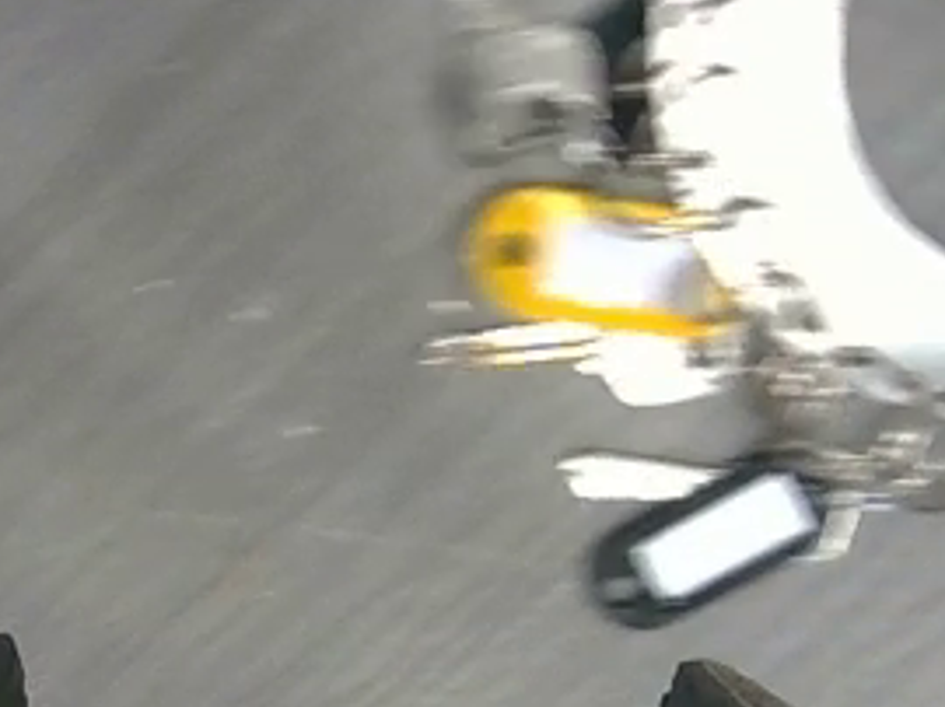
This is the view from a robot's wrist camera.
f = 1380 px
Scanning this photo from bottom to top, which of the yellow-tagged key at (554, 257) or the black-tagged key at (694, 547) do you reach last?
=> the yellow-tagged key
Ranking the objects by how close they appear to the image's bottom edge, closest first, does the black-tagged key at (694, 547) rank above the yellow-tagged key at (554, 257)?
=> yes
